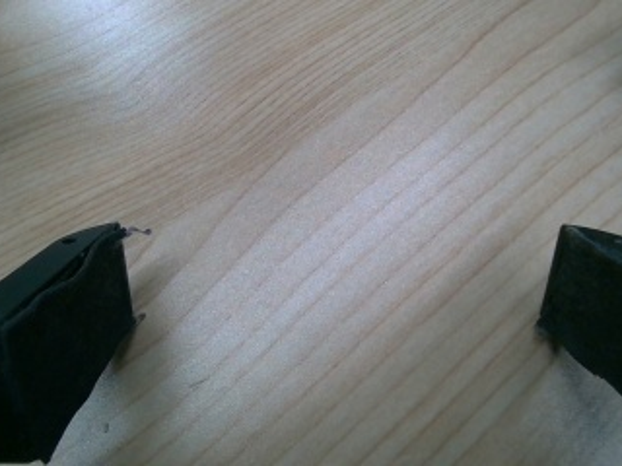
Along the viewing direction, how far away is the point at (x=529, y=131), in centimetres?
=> 12.0 cm
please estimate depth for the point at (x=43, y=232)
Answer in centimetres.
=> 10.2 cm
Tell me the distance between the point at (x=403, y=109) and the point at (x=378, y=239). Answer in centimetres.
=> 4.2 cm
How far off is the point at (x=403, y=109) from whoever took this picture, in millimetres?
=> 122 mm
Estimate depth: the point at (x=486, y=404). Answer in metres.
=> 0.089 m
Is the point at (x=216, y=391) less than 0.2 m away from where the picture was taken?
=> Yes
